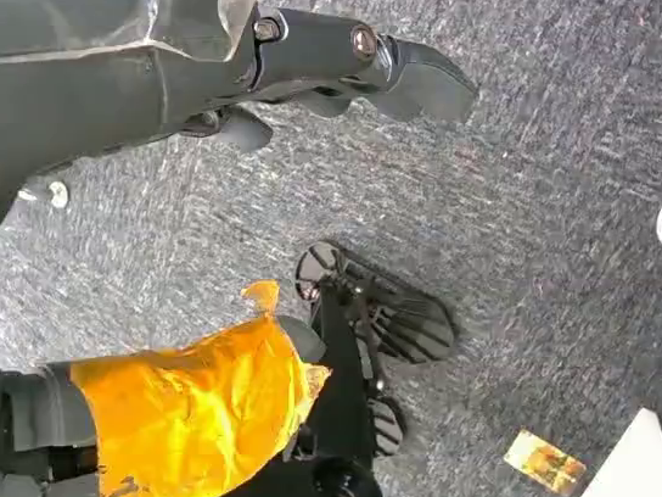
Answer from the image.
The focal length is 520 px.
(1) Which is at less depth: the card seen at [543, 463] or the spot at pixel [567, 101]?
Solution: the spot at pixel [567, 101]
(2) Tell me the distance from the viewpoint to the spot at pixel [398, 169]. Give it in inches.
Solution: about 25.9in
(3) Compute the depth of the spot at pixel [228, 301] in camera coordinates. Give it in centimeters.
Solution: about 82.8cm
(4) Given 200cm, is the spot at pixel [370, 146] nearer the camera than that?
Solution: yes
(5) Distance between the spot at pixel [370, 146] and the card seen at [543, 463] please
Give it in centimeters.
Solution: about 45.7cm
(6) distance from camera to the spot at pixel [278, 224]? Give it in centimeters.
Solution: about 75.4cm
